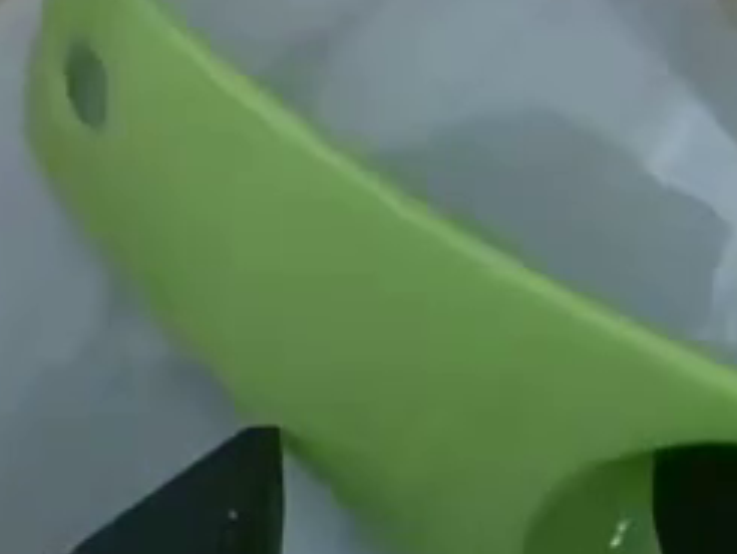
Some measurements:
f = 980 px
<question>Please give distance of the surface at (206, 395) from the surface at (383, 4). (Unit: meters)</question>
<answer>About 0.053 meters.</answer>
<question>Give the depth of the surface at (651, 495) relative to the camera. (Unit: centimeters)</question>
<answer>I'd estimate 10.8 centimeters.</answer>
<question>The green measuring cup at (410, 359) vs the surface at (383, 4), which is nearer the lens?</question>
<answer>The green measuring cup at (410, 359), it seems.</answer>
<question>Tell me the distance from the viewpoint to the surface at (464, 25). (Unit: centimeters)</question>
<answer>The depth is 12.1 centimeters.</answer>
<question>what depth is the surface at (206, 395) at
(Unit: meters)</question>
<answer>About 0.120 meters.</answer>
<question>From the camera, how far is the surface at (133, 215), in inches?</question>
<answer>Around 4.4 inches.</answer>
